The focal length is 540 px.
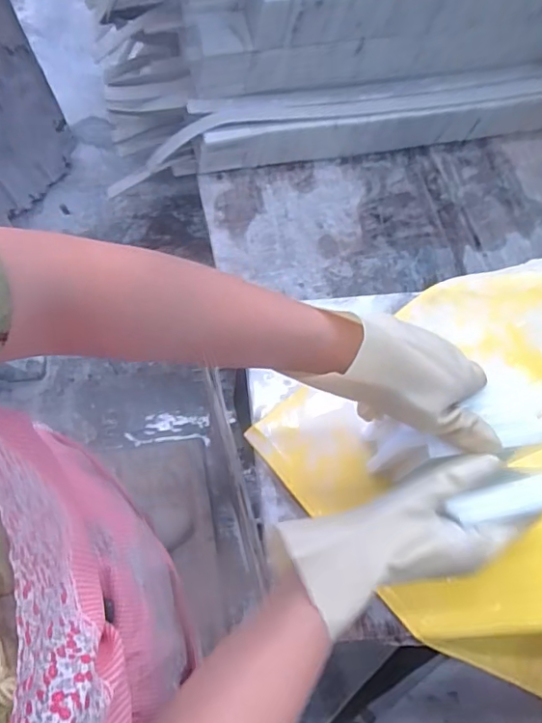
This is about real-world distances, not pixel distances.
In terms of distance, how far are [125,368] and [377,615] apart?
1.033 m

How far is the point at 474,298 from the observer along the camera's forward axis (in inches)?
21.87

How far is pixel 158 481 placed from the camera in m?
1.219

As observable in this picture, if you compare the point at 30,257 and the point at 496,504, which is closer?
the point at 30,257

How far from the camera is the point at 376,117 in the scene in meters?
1.264

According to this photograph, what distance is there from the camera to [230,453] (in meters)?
0.884

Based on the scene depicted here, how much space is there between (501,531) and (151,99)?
1179mm

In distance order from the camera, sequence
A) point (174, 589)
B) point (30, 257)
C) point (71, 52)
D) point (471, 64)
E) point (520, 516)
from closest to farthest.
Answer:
point (30, 257) → point (520, 516) → point (174, 589) → point (471, 64) → point (71, 52)

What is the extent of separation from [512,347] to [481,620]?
0.808 ft

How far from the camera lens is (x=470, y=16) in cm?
119.4

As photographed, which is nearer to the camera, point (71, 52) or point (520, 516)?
point (520, 516)

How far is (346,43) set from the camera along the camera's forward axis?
1.191 m

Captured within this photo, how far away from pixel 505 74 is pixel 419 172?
0.921 ft

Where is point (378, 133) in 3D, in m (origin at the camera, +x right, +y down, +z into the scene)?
(0.235, -0.515, 1.293)

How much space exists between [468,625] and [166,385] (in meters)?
1.004

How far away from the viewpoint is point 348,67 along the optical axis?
1238mm

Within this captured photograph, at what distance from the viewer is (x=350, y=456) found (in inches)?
18.95

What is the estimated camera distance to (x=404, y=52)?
122.8cm

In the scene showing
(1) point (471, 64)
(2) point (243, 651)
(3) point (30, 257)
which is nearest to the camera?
(3) point (30, 257)

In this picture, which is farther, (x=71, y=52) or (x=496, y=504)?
(x=71, y=52)

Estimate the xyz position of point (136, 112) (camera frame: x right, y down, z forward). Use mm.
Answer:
(-314, -562, 1238)

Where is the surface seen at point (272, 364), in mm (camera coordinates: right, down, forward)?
(-1, 3, 337)
